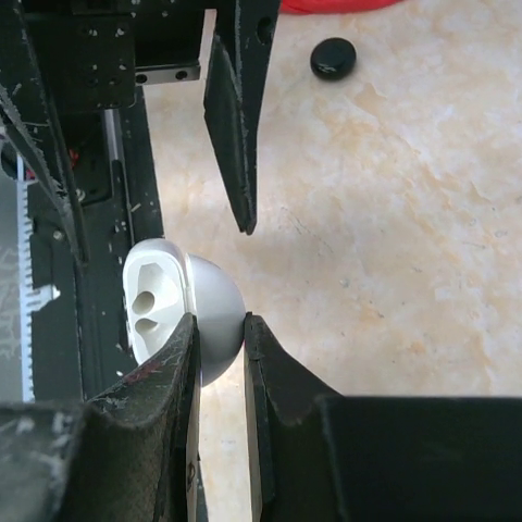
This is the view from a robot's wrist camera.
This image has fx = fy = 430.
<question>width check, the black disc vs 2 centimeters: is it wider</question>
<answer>yes</answer>
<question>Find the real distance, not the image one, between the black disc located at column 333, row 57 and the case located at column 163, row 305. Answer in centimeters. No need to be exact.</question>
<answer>roughly 40 centimeters</answer>
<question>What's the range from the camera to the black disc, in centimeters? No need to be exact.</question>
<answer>roughly 45 centimeters</answer>
